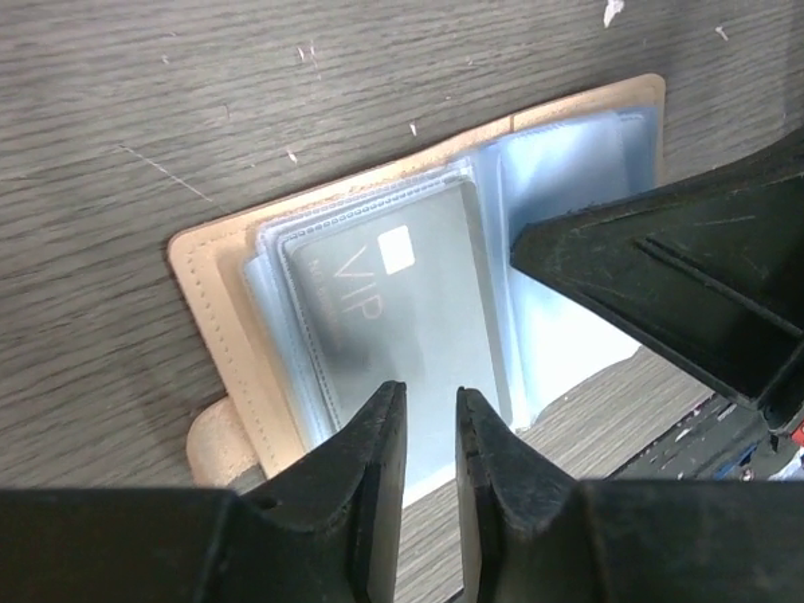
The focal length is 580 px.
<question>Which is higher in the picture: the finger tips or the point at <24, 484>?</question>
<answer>The finger tips.</answer>
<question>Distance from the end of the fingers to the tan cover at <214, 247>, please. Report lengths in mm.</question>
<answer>Approximately 62 millimetres.</answer>
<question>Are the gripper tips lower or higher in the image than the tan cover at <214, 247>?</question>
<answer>Lower.</answer>
